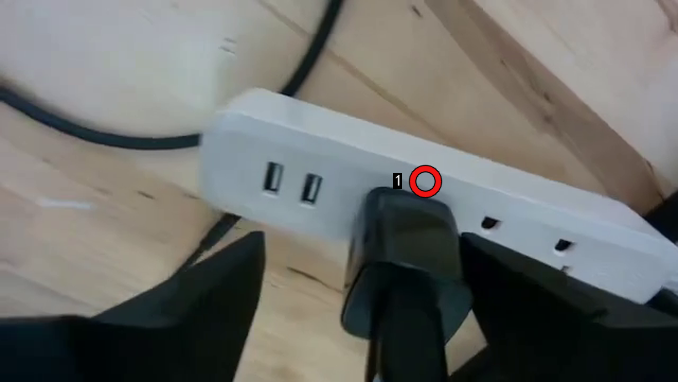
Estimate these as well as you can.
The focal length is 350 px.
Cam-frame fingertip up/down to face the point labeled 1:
Up.
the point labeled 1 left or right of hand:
Right.
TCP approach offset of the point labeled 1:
0.4 inches.
